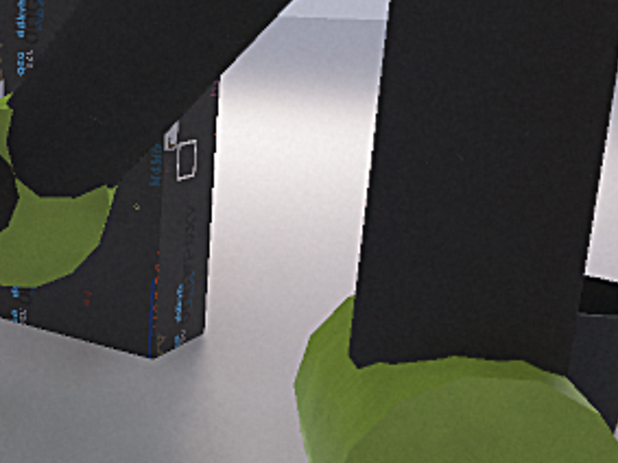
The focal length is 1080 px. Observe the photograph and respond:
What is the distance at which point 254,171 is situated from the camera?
1244 millimetres

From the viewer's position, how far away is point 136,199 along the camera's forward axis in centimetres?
61.4

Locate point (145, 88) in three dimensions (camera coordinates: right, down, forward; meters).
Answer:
(-0.061, -0.054, 0.397)

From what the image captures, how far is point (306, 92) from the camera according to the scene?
6.865ft

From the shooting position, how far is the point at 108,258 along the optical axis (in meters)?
0.63

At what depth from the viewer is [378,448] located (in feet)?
0.91

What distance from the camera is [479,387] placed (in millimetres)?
276

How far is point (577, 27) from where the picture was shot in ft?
0.89

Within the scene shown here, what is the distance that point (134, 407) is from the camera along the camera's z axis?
561 millimetres

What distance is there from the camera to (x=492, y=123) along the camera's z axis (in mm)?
275

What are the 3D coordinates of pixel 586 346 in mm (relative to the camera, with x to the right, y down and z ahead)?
(129, 54, 533)
